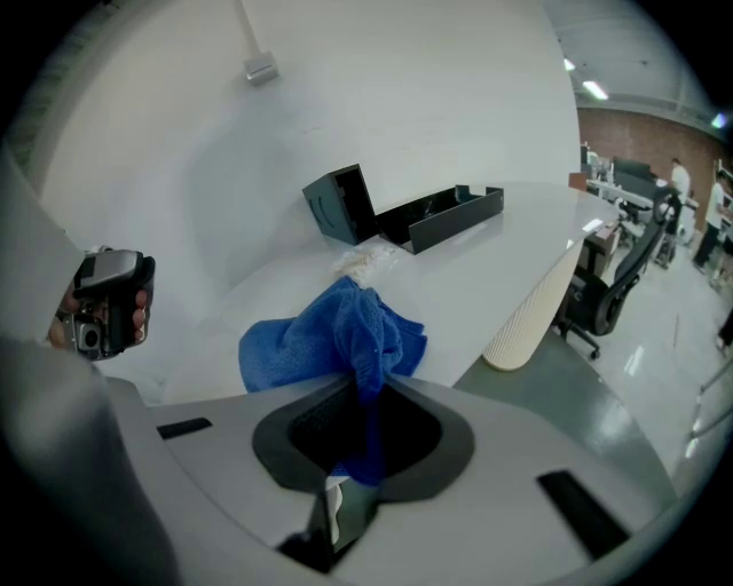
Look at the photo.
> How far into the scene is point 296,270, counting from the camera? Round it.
Approximately 14 in.
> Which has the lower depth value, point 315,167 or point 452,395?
Point 452,395 is the nearer one.
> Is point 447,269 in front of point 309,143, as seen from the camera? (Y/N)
Y
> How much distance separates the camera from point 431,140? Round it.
Looks like 18 in.
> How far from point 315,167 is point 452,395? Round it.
It comes to 23 in.
